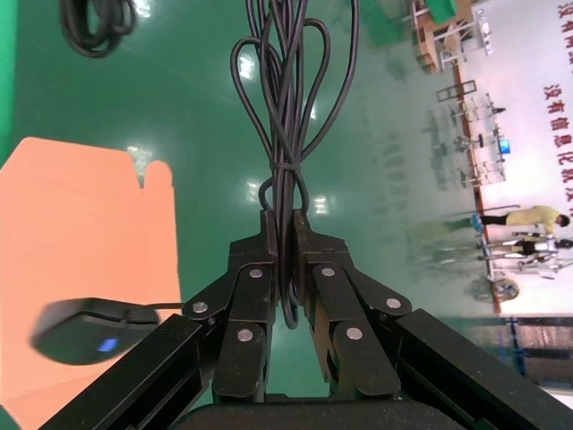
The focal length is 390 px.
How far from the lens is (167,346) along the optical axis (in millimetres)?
86

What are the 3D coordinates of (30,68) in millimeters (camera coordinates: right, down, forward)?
(-330, -189, 480)

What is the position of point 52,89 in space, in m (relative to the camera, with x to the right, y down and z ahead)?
(-0.313, -0.168, 0.500)

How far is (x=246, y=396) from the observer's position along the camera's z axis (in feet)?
0.240

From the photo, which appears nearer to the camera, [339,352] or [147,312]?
[339,352]

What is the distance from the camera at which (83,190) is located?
0.463m

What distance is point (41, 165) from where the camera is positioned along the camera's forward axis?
425mm

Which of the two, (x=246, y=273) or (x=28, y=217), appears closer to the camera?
(x=246, y=273)

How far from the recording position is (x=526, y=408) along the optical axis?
0.072 meters

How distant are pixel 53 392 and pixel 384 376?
0.450 meters

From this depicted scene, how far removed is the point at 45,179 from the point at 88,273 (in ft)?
0.394

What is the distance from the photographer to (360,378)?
0.077 metres

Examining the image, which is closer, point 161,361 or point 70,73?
point 161,361

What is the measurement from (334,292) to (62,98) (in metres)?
0.545

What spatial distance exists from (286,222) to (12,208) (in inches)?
15.26

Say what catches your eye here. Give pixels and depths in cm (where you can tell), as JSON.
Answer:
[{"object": "mouse", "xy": [88, 331], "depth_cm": 44.0}, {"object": "cord", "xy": [289, 89]}]

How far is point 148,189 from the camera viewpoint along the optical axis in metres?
0.547

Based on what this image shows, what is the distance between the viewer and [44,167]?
42.8 centimetres
